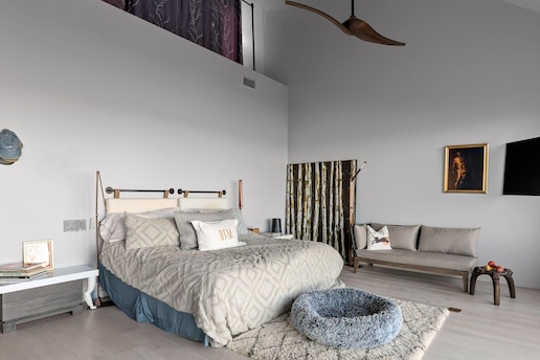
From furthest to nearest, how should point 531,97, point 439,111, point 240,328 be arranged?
point 439,111
point 531,97
point 240,328

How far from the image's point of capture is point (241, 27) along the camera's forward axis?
5.89 metres

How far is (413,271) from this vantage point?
14.9 feet

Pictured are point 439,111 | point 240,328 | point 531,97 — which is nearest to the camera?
point 240,328

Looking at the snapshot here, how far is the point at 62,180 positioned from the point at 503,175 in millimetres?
5010

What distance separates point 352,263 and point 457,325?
248cm

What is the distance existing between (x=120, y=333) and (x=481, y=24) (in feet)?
17.5

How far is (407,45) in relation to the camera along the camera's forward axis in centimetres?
479

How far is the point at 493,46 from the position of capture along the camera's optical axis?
409cm

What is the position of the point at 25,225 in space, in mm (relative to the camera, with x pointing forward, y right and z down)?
(3121, -2213, 422)

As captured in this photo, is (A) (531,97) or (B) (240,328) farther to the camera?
(A) (531,97)

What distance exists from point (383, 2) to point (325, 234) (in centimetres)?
374

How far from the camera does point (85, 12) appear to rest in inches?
143

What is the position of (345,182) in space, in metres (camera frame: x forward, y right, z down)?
(5.36, 1.26, 0.05)

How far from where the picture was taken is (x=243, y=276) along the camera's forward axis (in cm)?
254

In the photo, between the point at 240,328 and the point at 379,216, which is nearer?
the point at 240,328

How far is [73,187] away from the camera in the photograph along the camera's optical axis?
136 inches

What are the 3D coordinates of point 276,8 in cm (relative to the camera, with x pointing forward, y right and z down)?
(620, 14, -313)

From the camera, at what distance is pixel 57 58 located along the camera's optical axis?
3404 mm

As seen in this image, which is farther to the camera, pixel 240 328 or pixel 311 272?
pixel 311 272

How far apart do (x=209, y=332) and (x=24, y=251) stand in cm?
196

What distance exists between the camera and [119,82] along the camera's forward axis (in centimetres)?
389

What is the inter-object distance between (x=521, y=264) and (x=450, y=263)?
964 millimetres
